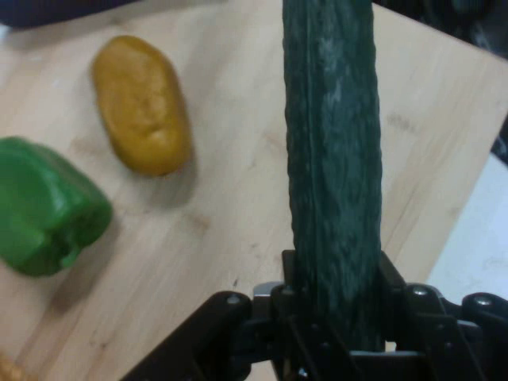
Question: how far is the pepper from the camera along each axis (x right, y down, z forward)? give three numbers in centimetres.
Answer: (-11.9, 0.9, 28.1)

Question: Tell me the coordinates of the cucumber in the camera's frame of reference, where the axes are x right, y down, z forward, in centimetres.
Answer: (2.3, -0.9, 14.4)

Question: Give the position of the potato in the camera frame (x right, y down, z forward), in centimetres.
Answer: (-6.8, -5.1, 29.1)

